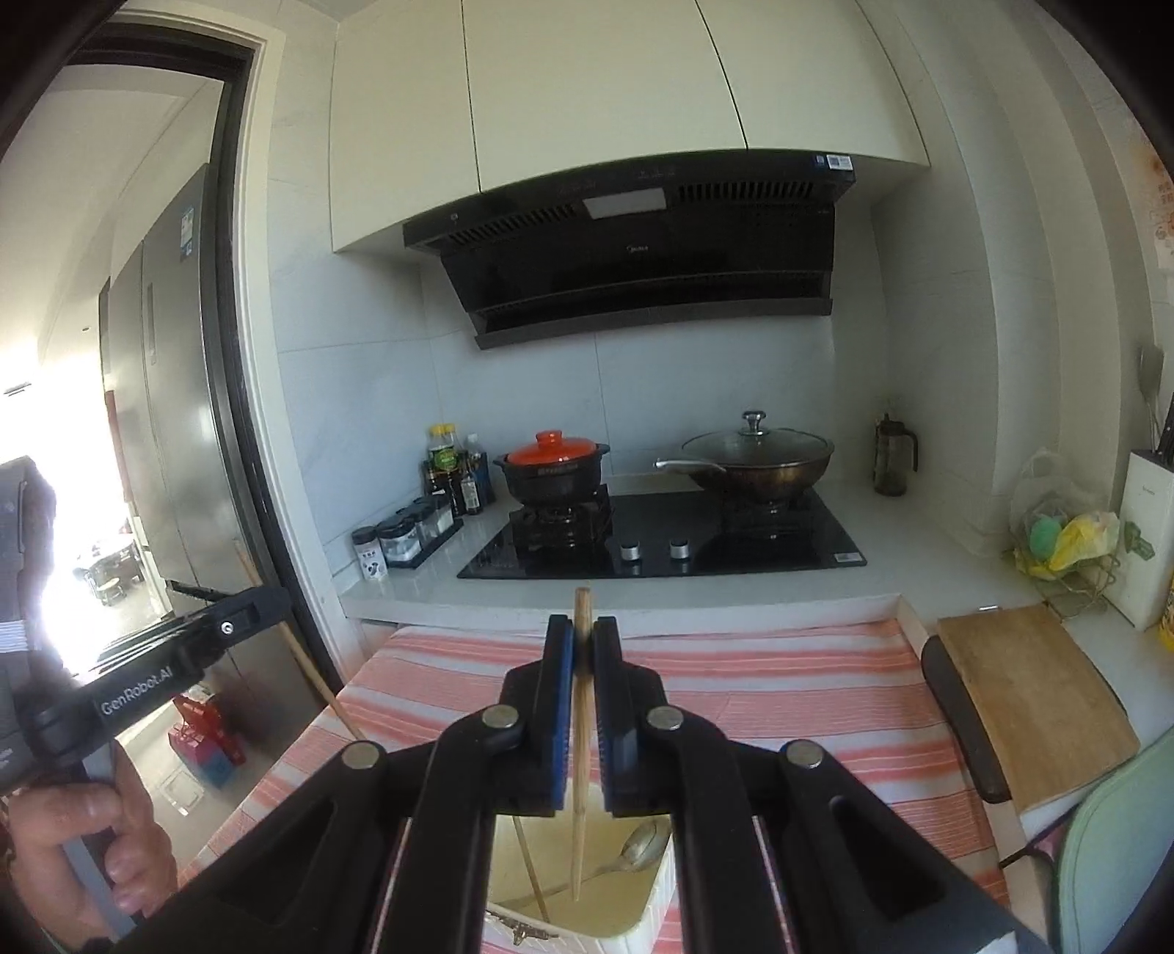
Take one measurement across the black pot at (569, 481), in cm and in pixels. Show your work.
Physical size: about 20.1 cm
Edges: (506, 484), (601, 472)
Size in the image = sqrt((601 - 506)^2 + (484 - 472)^2) = 96 px
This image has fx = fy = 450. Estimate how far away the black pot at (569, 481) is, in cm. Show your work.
Depth = focal length * physical size / size in the image = 450 * 20.1 / 96 = 94.2 cm
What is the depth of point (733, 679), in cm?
55.0
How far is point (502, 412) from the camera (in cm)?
122.6
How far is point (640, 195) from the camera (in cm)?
69.6
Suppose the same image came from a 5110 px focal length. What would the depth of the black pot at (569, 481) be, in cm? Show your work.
Depth = focal length * physical size / size in the image = 5110 * 20.1 / 96 = 1069.9 cm
